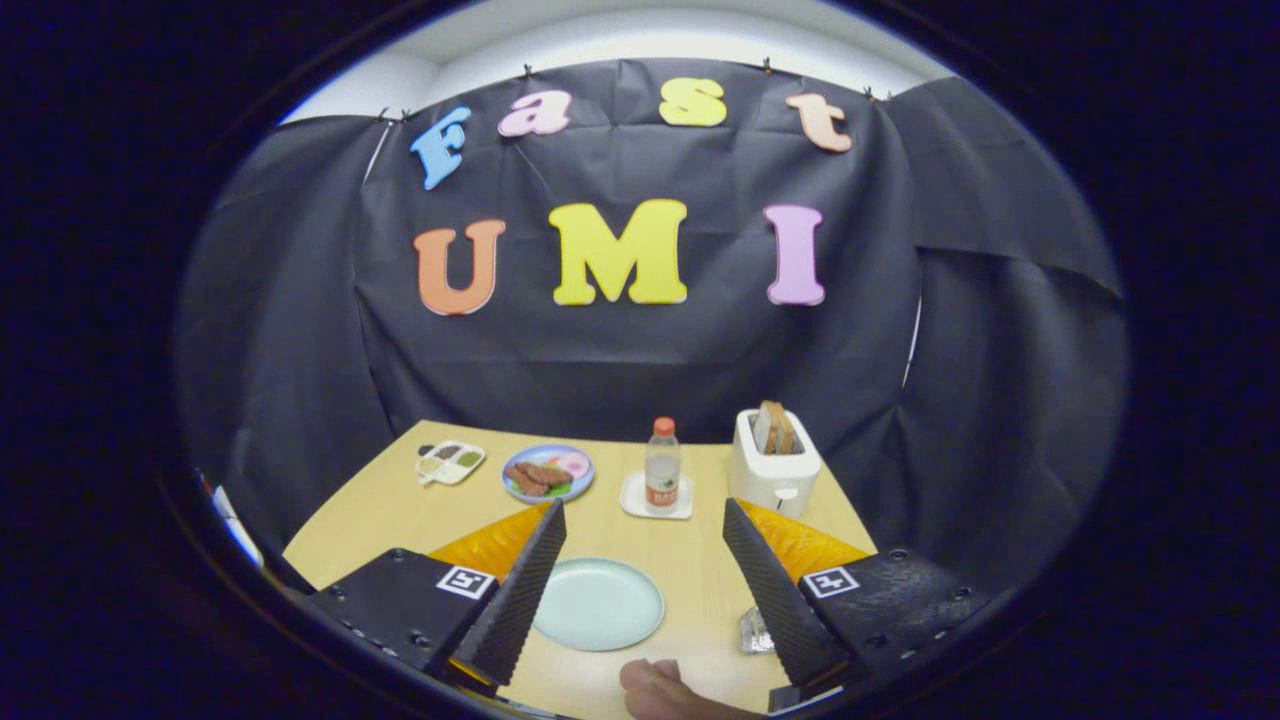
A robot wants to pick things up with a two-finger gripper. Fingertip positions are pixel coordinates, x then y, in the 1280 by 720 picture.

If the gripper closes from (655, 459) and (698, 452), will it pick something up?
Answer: No

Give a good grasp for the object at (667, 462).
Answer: [[645, 429], [688, 438]]

